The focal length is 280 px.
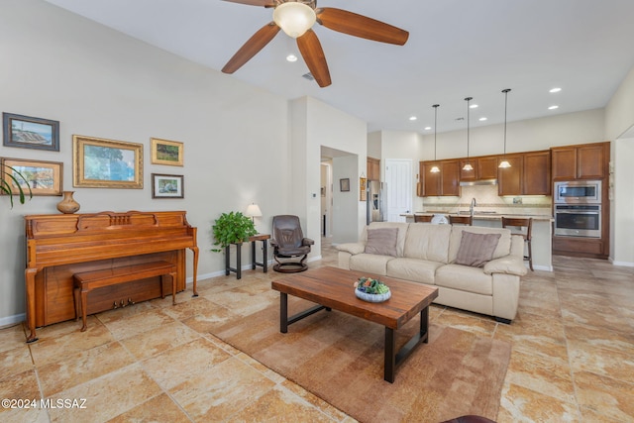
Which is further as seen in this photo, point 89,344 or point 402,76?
point 402,76

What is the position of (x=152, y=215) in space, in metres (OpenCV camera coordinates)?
(-2.02, 0.05, 3.42)

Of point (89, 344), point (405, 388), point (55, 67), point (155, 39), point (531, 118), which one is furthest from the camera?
point (531, 118)

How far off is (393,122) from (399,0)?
4.35 m

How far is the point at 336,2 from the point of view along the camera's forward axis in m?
2.79

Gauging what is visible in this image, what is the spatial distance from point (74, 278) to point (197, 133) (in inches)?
92.3

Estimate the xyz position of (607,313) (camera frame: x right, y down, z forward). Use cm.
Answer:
(311, 109, 298)

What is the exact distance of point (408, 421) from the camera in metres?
1.55

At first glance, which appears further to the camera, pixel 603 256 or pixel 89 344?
pixel 603 256

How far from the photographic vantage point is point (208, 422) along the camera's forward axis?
5.08 ft

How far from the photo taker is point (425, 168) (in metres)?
7.98

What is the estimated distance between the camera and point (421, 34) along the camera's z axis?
329 cm

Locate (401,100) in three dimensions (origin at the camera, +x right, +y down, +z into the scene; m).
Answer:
(1.65, -2.16, 5.43)

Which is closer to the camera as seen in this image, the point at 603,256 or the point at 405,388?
the point at 405,388

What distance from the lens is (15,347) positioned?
2305 mm

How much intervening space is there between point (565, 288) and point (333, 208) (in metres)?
4.78

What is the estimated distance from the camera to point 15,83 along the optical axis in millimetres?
2697

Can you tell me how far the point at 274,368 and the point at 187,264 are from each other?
8.30 ft

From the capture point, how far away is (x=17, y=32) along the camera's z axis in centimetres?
270

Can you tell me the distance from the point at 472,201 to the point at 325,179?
456cm

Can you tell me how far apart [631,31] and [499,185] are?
401cm

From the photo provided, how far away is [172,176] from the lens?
3.84 metres

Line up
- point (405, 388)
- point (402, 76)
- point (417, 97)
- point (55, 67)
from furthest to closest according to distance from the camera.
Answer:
point (417, 97), point (402, 76), point (55, 67), point (405, 388)
